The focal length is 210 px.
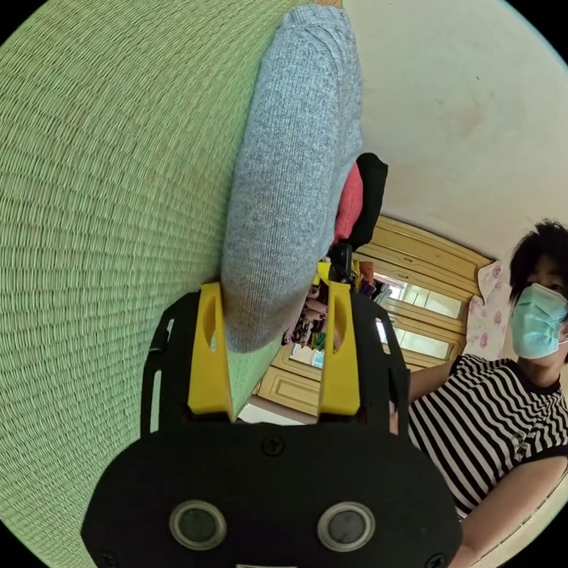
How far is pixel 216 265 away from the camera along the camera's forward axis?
0.498ft

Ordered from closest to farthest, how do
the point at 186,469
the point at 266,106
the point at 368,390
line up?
the point at 186,469 → the point at 368,390 → the point at 266,106

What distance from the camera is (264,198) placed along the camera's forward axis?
11.1cm

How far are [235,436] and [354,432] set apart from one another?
0.111 ft

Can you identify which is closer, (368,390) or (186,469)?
(186,469)

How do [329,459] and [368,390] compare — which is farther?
[368,390]

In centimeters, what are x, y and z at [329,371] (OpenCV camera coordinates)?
(1.7, 3.3, 7.3)

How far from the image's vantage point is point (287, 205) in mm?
112

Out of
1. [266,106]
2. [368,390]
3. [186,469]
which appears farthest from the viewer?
[266,106]

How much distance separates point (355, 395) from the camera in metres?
0.065

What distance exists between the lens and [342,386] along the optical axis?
0.068 meters

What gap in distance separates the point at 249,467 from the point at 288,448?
11 mm

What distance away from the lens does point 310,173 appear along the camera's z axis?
0.362 feet

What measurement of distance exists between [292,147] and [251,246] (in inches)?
2.47

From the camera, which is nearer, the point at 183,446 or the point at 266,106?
the point at 183,446

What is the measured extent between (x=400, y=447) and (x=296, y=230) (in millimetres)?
110

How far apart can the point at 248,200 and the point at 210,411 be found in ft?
0.353

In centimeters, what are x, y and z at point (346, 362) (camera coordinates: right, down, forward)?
(2.5, 3.1, 7.6)

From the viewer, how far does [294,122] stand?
0.326 ft

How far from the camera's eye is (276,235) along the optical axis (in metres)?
0.115

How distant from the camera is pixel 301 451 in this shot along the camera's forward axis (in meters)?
0.044

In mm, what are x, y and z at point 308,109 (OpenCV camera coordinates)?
(16, -104, 98)
